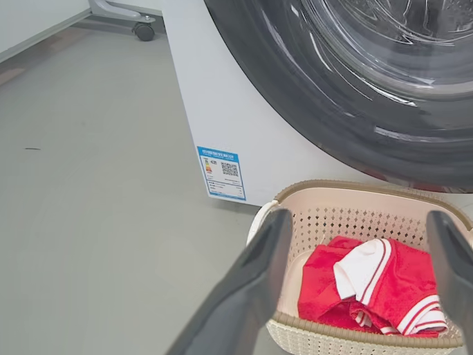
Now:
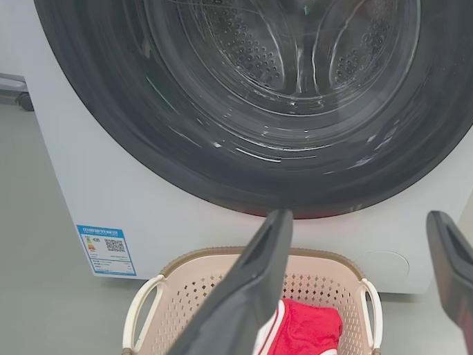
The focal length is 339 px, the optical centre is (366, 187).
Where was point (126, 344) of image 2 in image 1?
hidden
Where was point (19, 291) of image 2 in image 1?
[148, 204]
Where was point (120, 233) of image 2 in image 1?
[236, 158]
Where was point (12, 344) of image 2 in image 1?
[144, 250]
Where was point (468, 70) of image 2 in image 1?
out of view
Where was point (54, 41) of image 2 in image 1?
out of view
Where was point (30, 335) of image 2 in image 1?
[158, 243]
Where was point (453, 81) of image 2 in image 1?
out of view
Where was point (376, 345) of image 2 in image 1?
out of view
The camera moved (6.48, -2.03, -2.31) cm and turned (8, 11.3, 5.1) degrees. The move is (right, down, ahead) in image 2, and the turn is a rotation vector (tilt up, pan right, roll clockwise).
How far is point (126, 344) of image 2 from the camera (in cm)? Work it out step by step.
Match in image 1: hidden, so can't triangulate
Estimated depth ≈ 33.7 cm
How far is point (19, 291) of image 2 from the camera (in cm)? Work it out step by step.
Match in image 1: (148, 204)
Lens distortion: too large to triangulate
Estimated depth ≈ 44.0 cm
